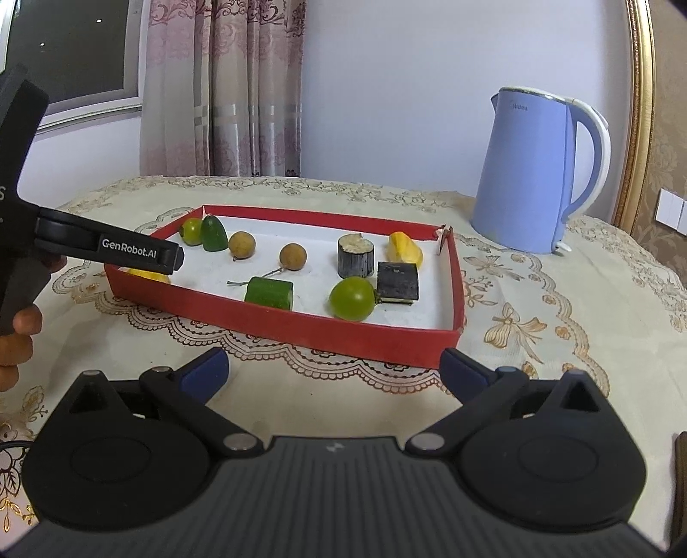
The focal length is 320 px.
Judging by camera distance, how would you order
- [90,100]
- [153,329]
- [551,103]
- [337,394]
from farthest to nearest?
[90,100], [551,103], [153,329], [337,394]

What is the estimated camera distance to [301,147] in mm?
1397

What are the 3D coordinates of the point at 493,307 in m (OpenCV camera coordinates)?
(0.150, 0.034, 0.273)

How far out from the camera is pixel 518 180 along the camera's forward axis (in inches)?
14.93

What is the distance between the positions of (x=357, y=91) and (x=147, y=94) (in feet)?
2.675

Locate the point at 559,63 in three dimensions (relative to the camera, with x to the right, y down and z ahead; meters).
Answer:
(0.786, -0.726, 0.723)

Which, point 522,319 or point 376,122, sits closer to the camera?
point 522,319

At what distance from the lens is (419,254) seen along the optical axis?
1.071 feet

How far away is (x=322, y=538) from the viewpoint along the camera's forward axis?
0.112 ft

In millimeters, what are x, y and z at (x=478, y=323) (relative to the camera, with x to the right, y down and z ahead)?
(125, 45, 256)

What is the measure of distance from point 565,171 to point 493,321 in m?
0.273

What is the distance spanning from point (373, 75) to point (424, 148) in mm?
365

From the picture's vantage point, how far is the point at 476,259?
1.215ft

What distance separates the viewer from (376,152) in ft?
4.039

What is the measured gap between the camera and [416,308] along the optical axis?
27.1 centimetres

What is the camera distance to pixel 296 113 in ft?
4.235

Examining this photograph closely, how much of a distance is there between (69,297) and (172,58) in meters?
0.881

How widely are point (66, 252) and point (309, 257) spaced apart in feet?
0.843

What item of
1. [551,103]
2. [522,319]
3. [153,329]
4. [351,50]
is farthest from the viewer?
[351,50]

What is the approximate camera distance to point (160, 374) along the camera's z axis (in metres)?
0.083

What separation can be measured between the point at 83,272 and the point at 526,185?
23.30 inches

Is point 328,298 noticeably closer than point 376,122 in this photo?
Yes

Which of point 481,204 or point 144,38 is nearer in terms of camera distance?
point 481,204
